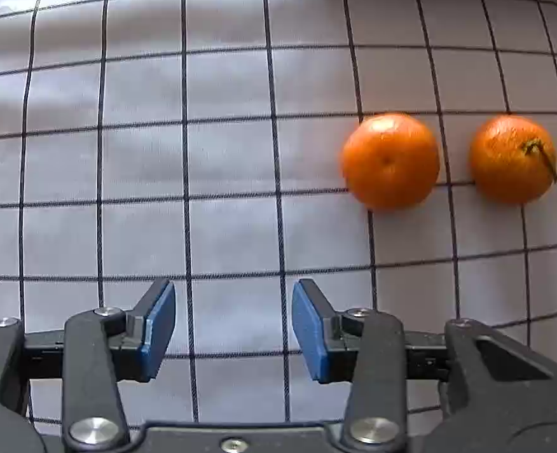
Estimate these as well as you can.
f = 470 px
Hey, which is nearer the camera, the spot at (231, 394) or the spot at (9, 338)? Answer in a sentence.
Of the two, the spot at (231, 394) and the spot at (9, 338), the one nearest the camera is the spot at (9, 338).
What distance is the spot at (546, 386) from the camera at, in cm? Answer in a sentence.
Measured from the camera, the spot at (546, 386) is 7.0 cm away.
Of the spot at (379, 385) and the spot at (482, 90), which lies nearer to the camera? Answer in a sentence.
Of the spot at (482, 90) and the spot at (379, 385), the one nearer the lens is the spot at (379, 385).
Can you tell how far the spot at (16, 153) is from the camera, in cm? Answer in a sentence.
The distance from the camera to the spot at (16, 153) is 20.7 cm.
